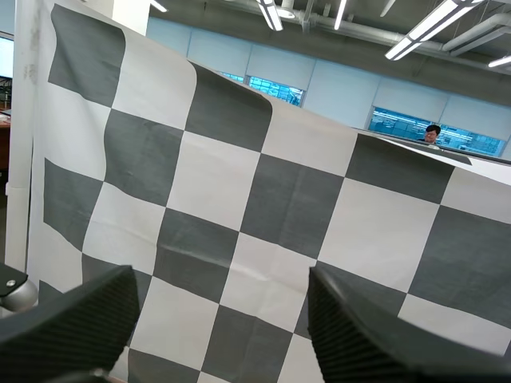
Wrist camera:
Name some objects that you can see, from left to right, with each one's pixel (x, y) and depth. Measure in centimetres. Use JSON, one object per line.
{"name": "checkered fabric sheet", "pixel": [221, 196], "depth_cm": 59.7}
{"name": "ceiling light", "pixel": [283, 13], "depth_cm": 466.3}
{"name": "ceiling light", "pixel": [449, 11], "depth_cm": 284.2}
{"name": "white ceiling pipe", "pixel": [496, 21], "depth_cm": 332.2}

